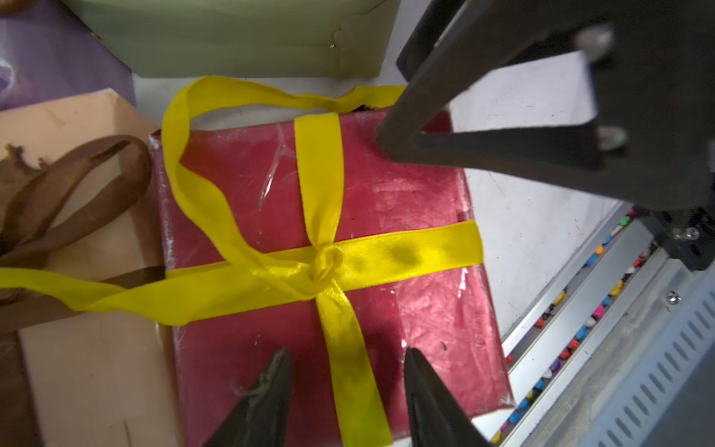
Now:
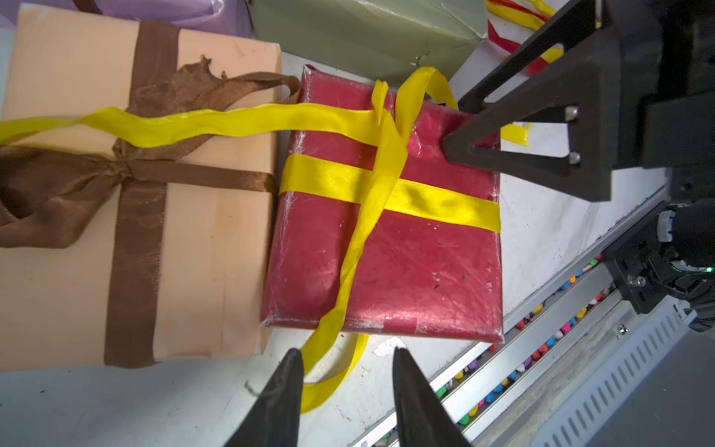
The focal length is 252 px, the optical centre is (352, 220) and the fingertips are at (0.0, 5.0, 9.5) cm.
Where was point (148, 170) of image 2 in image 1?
out of view
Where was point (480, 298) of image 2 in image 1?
[472, 363]
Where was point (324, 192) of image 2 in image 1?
[220, 309]
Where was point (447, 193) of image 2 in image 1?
[397, 237]
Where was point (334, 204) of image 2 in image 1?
[239, 320]
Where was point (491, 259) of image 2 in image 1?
[479, 304]
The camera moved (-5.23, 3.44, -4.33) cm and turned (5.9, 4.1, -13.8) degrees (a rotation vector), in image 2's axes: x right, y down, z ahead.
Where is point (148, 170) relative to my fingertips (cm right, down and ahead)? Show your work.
Same point in image 1: out of view, so can't triangulate
Depth by eye ≈ 12.3 cm
Right of the camera = (x - centre x) * depth / focal length = (148 - 352) * 12.3 / 252 = -10.0 cm
Down from the camera = (y - centre y) * depth / focal length = (170 - 220) * 12.3 / 252 = -2.4 cm
From the fingertips = (right, down, depth) - fingertips = (-10.0, -2.4, 12.3) - (0.0, 5.0, 9.5) = (-10.0, -7.4, 2.8) cm
Between the fingers? no
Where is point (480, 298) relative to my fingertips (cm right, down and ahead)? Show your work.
Same point in image 1: (472, 363)
Lens distortion: small
Without the rotation = (472, 363) rotated by (-5.9, -4.1, 13.8) degrees = (417, 419)
Disparity in y = 419 - 298 = 121 px
Pixels from centre = 419 - 220 = 199 px
Depth = (focal length * move down - pixels from centre * move ahead) / disparity = (252 * 3.44 - 199 * (-4.33)) / 121 = (866.88 - (-861.67)) / 121 = 1728.55 / 121 = 14.3 cm
Right of the camera ≈ 7.3 cm
Down from the camera ≈ 4.2 cm
From the fingertips = (right, down, depth) - fingertips = (7.3, 4.2, 14.3) - (0.0, 5.0, 9.5) = (7.3, -0.8, 4.8) cm
Between the fingers? no
